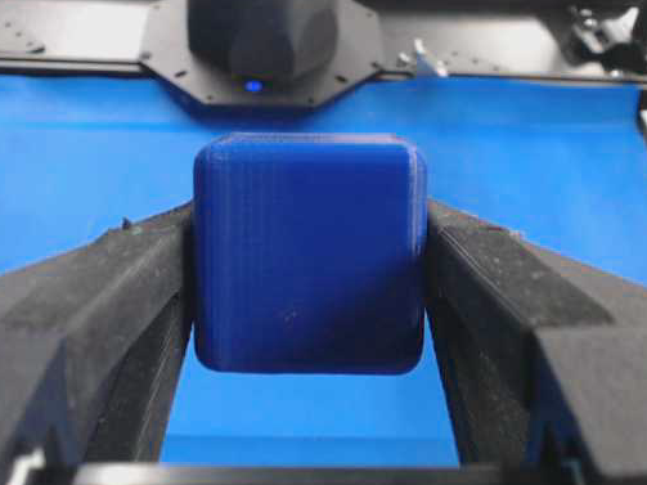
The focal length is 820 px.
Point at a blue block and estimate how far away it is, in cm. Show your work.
Location: (310, 252)
Endpoints: (192, 254), (422, 254)
Apparent size = 422 - 192 = 230 px
Real size ≈ 4.0 cm
Depth = focal length · real size / apparent size = 820 · 4.0 / 230 = 14.3 cm
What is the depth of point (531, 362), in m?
0.097
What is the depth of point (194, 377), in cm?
47.0
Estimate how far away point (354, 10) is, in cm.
73.4
